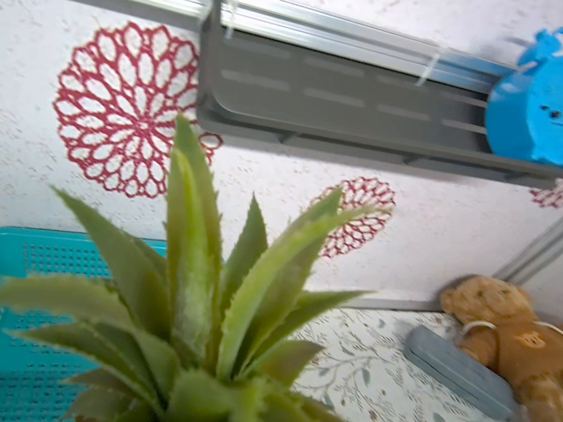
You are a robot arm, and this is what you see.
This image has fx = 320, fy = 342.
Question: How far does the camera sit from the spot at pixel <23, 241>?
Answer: 36.5 centimeters

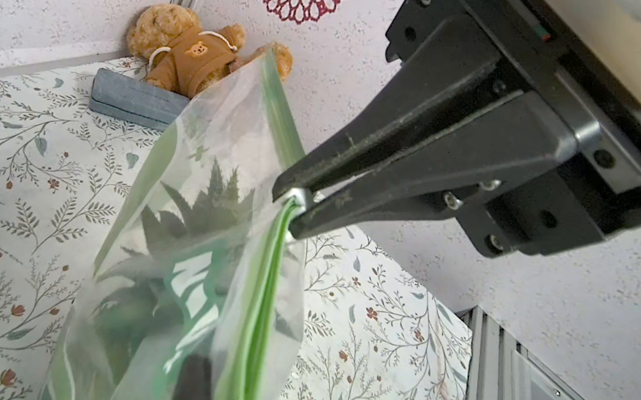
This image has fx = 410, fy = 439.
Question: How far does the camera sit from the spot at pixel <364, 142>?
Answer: 13.5 centimeters

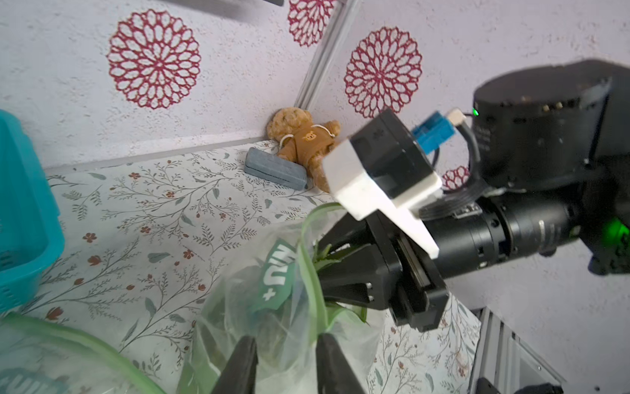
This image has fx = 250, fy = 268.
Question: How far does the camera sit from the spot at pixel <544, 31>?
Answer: 51.0 centimeters

